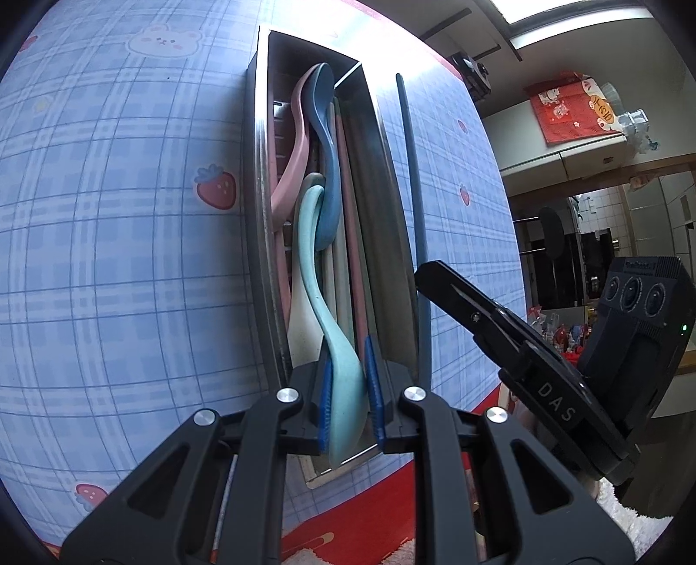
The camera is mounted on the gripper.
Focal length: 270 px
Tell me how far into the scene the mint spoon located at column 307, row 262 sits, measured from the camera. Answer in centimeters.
The camera is 13.8 cm from the mint spoon located at column 307, row 262.
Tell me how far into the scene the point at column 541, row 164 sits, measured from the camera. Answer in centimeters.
The camera is 120.1 cm from the point at column 541, row 164.
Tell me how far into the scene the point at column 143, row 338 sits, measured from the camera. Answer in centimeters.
The camera is 10.1 cm from the point at column 143, row 338.
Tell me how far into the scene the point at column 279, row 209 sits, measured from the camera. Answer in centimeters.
The camera is 13.4 cm from the point at column 279, row 209.
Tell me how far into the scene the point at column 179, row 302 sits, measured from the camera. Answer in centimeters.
The camera is 11.6 cm from the point at column 179, row 302.
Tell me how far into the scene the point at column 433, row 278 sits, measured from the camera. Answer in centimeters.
The camera is 13.0 cm from the point at column 433, row 278.
